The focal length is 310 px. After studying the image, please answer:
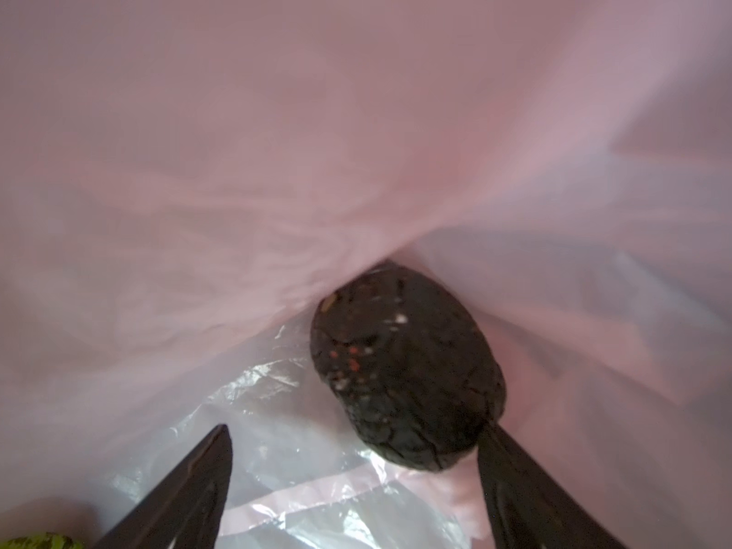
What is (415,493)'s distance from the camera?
0.444 ft

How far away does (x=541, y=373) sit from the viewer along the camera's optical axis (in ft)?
0.45

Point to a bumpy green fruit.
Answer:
[30, 542]

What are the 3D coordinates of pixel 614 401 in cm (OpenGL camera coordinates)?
(10.2, -4.9, -13.3)

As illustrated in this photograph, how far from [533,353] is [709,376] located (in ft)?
0.21

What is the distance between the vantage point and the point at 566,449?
13.3cm

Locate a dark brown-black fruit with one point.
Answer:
(406, 365)

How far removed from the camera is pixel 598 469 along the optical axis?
131 mm

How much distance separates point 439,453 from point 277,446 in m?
0.08

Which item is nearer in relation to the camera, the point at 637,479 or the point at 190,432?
the point at 637,479

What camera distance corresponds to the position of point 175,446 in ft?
0.49

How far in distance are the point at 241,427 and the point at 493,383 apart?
0.383 feet

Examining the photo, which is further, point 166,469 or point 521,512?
point 166,469

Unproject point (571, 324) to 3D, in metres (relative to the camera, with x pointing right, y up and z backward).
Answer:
(0.089, -0.020, -0.139)

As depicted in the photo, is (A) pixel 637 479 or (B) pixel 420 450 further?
(A) pixel 637 479

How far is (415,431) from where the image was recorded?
0.314 ft

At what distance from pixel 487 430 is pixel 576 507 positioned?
2.6 cm

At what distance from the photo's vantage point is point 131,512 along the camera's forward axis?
6.2cm

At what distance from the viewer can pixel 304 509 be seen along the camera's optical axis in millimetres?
139
